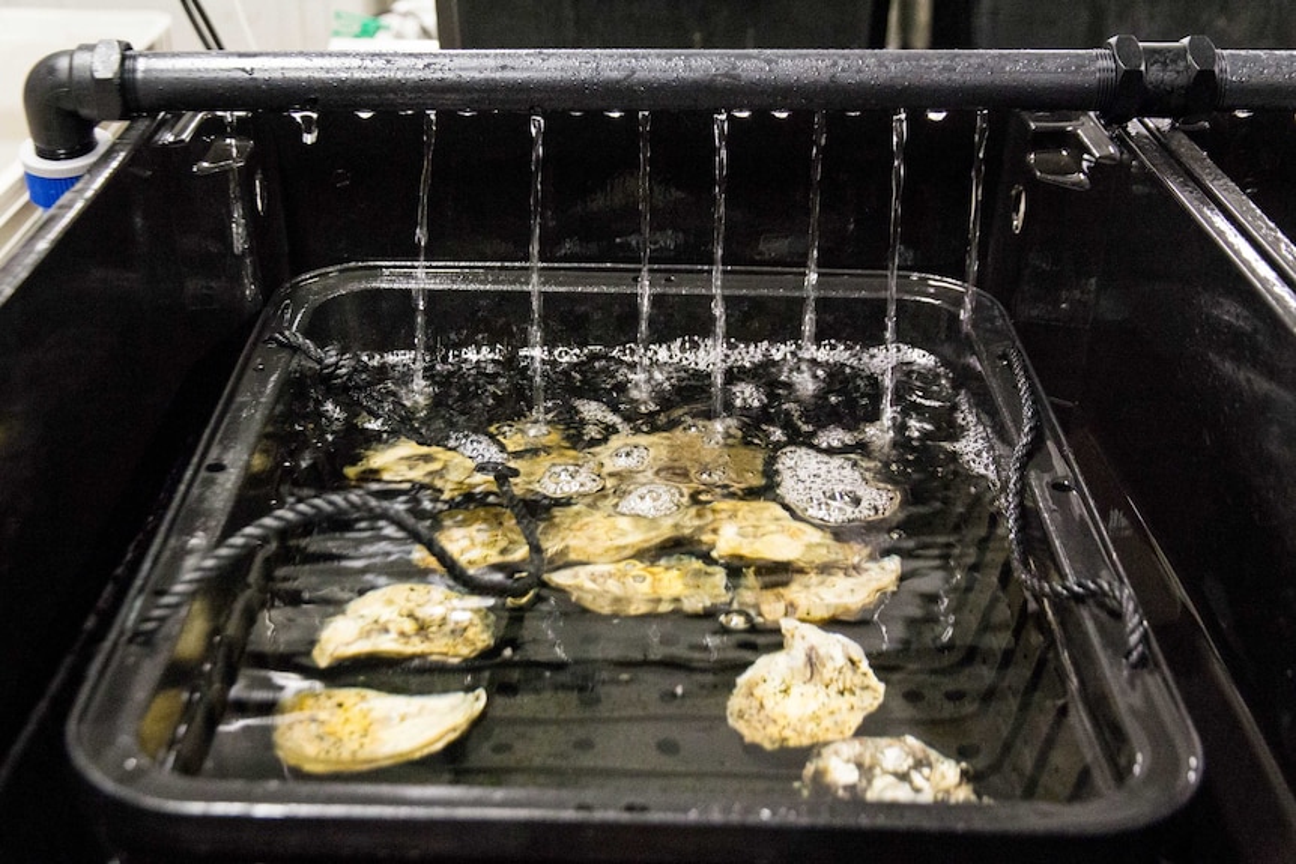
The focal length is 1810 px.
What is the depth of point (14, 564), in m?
0.855
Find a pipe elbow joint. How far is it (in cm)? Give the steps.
Location: (74, 98)
Endpoints: (36, 154), (112, 41)
Apparent size = sqrt((112 - 36)^2 + (154 - 41)^2) = 136 px
Physical size ≈ 7.3 cm
Depth = focal length * physical size / apparent size = 1810 * 7.3 / 136 = 97.2 cm
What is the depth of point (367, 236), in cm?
117.3
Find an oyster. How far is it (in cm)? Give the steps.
Location: (369, 728)
Endpoints: (274, 737), (480, 712)
Apparent size = sqrt((480 - 274)^2 + (737 - 712)^2) = 208 px
Physical size ≈ 9.8 cm
Depth = focal length * physical size / apparent size = 1810 * 9.8 / 208 = 85.3 cm
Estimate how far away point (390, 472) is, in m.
1.031
